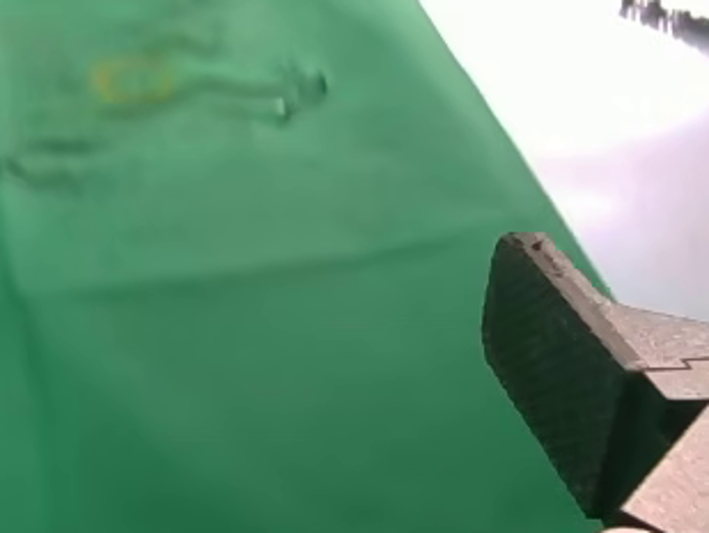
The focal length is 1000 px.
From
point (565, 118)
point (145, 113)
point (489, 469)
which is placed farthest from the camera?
point (565, 118)

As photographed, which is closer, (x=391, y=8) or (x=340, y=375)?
(x=340, y=375)

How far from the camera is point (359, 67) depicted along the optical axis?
0.544 m

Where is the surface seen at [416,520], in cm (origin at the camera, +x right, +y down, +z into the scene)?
(2.0, 9.0, 37.7)

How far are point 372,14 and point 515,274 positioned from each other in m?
0.447

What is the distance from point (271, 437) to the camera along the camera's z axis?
38.7 centimetres

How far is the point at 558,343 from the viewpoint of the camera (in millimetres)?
139

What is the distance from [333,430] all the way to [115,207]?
0.146 metres

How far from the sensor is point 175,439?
1.239 ft

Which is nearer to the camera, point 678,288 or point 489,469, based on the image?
point 489,469

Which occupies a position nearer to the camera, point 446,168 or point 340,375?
point 340,375

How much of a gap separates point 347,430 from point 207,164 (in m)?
0.155

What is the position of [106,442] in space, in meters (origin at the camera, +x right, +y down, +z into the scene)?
(-0.093, 0.067, 0.372)

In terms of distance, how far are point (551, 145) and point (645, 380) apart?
0.539m

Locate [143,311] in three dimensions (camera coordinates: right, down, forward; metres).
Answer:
(-0.089, 0.019, 0.417)

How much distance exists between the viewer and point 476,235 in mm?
476

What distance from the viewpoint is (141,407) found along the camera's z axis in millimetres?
385

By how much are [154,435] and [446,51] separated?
0.285 m

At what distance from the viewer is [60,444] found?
367 millimetres

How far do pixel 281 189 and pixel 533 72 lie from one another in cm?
27.7

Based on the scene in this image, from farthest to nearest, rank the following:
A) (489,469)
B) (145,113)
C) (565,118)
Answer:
(565,118) → (145,113) → (489,469)

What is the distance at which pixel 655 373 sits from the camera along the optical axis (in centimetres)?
12.2

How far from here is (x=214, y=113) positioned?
505 millimetres
